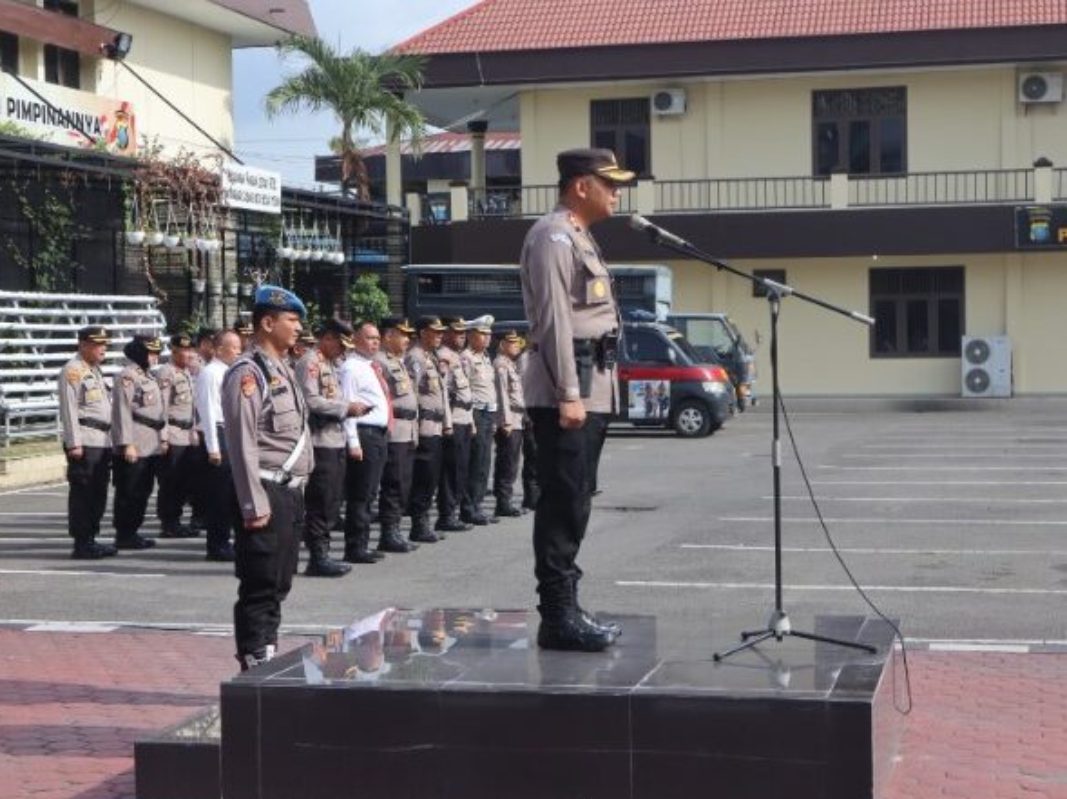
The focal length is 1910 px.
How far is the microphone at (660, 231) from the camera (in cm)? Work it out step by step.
Edge pixels: (631, 215), (687, 246)
True size across the view ≈ 27.8 cm
Size in pixels = sqrt((687 - 631)^2 + (246 - 215)^2) = 64 px
Distance = focal length * true size / size in pixels = 1910 * 27.8 / 64 = 829.7 cm
